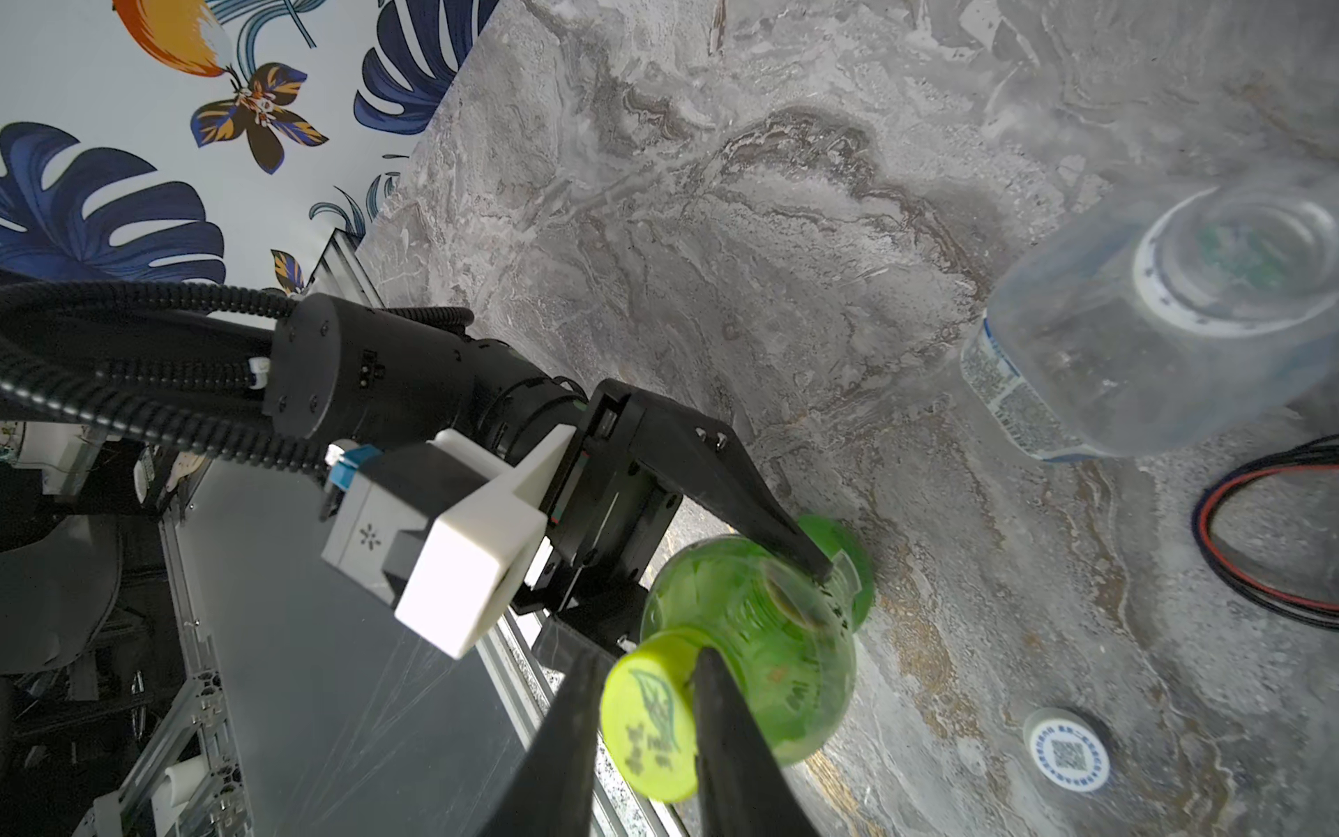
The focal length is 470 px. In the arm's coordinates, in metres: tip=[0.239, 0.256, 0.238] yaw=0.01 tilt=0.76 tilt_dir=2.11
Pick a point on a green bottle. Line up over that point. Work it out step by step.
Green bottle: at (732, 600)
Where the gripper would land: (665, 666)
Offset right in the image ≈ 0.004 m
Offset up in the image ≈ 0.007 m
Image right, in the arm's axes = (cos(yaw), sin(yaw)) = (cos(0.01), sin(0.01)) = (1.000, 0.010)
Image up, in the arm's axes = (-sin(yaw), cos(yaw)) = (-0.010, 1.000)
Move = offset right × image right + offset up × image up = 0.004 × (1.000, 0.010) + 0.007 × (-0.010, 1.000) = (0.004, 0.007) m
Goal = tip + move = (0.239, 0.256) + (0.004, 0.007) = (0.243, 0.263) m
Distance to move = √(0.004² + 0.007²) = 0.008 m
Lined up already (within 0.02 m)? 0.008 < 0.02, so yes
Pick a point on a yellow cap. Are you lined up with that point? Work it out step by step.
Yellow cap: at (648, 725)
Where the gripper would land: (665, 666)
Offset right in the image ≈ -0.004 m
Offset up in the image ≈ -0.012 m
Image right, in the arm's axes = (cos(yaw), sin(yaw)) = (cos(0.01), sin(0.01)) = (1.000, 0.010)
Image up, in the arm's axes = (-sin(yaw), cos(yaw)) = (-0.010, 1.000)
Move = offset right × image right + offset up × image up = -0.004 × (1.000, 0.010) + (-0.012) × (-0.010, 1.000) = (-0.004, -0.012) m
Goal = tip + move = (0.239, 0.256) + (-0.004, -0.012) = (0.235, 0.244) m
Distance to move = √((-0.004)² + (-0.012)²) = 0.013 m
Lined up (within 0.02 m)? 0.013 < 0.02, so yes
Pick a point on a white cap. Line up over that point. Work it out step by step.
White cap: at (1067, 751)
Where the gripper would land: (665, 666)
Offset right in the image ≈ 0.116 m
Offset up in the image ≈ -0.076 m
Image right, in the arm's axes = (cos(yaw), sin(yaw)) = (cos(0.01), sin(0.01)) = (1.000, 0.010)
Image up, in the arm's axes = (-sin(yaw), cos(yaw)) = (-0.010, 1.000)
Move = offset right × image right + offset up × image up = 0.116 × (1.000, 0.010) + (-0.076) × (-0.010, 1.000) = (0.117, -0.075) m
Goal = tip + move = (0.239, 0.256) + (0.117, -0.075) = (0.356, 0.181) m
Distance to move = √(0.117² + (-0.075)²) = 0.139 m
Lined up already (within 0.02 m)? 0.139 ≥ 0.02, so no
